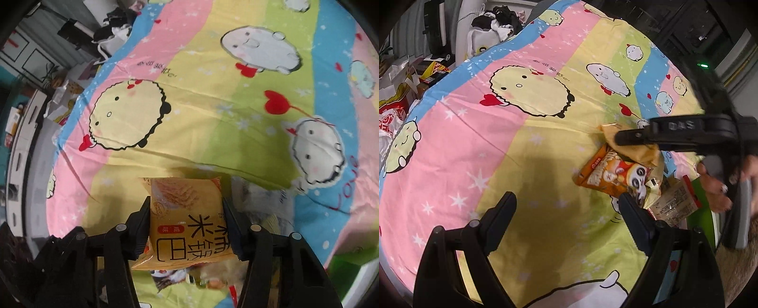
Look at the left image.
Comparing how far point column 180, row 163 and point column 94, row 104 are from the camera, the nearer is point column 180, row 163.
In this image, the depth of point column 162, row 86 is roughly 20 cm.
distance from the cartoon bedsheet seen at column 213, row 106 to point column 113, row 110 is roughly 15 cm
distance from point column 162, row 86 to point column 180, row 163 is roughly 12 cm
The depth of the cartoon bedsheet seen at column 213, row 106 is 17 cm.
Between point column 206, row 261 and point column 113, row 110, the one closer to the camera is point column 206, row 261.
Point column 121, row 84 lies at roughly 21 cm from the camera.
